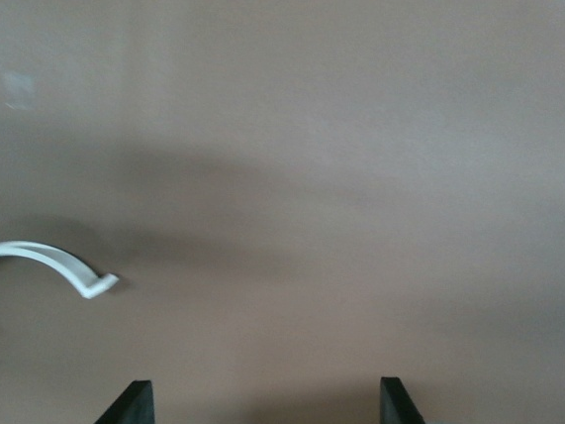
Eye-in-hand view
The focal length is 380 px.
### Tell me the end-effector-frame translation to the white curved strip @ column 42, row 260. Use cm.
Left 22.9 centimetres, up 2.7 centimetres, forward 20.1 centimetres

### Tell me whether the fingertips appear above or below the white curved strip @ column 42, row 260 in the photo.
Below

